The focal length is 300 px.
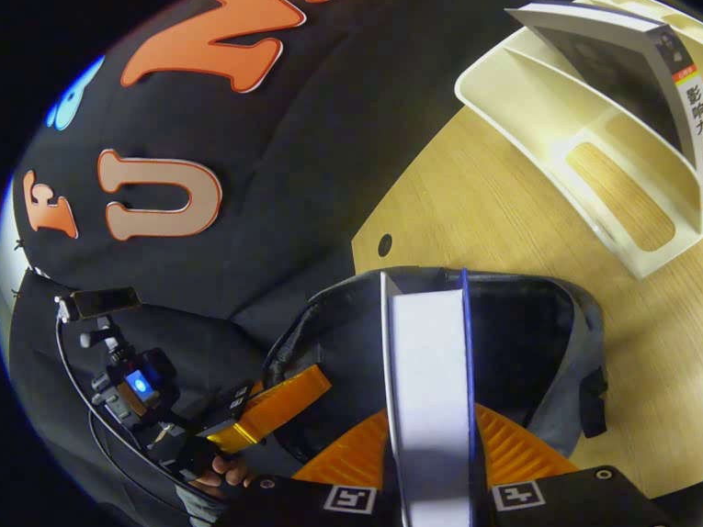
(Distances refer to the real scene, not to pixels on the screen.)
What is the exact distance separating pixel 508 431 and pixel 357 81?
0.577 metres

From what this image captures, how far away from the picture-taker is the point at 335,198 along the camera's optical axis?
0.707m

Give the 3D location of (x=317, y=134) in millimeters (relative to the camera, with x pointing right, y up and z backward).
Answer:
(-80, 284, -529)

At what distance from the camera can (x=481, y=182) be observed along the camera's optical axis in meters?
0.429

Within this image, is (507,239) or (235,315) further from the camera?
(235,315)

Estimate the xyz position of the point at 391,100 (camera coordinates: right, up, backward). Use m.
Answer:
(0.055, 0.362, -0.493)

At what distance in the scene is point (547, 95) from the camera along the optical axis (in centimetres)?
23.4

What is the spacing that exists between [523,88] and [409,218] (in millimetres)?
399

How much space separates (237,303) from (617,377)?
103.4 centimetres

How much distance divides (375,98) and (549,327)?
520 mm

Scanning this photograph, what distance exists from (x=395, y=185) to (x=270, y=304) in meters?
0.625

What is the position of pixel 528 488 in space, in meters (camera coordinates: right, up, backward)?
(0.043, -0.069, -0.046)

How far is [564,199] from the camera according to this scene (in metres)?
0.285

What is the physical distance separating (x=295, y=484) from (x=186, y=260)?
2.755ft

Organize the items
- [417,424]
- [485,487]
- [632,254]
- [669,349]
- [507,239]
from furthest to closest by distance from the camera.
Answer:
[507,239] > [632,254] > [669,349] > [417,424] > [485,487]

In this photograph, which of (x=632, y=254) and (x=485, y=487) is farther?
(x=632, y=254)

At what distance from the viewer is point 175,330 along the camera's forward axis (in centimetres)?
85.3

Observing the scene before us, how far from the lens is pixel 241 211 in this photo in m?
0.669

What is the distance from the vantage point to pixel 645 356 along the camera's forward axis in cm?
15.9

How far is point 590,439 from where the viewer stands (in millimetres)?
181

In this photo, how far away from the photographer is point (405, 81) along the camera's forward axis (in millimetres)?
462

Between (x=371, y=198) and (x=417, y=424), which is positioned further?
(x=371, y=198)

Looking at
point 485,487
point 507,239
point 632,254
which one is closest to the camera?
point 485,487
